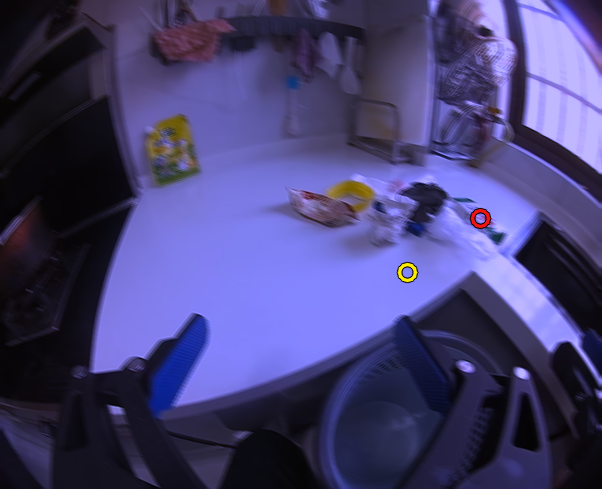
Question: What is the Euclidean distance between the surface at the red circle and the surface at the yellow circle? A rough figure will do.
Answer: 20 cm.

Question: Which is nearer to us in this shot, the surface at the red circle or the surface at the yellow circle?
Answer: The surface at the yellow circle.

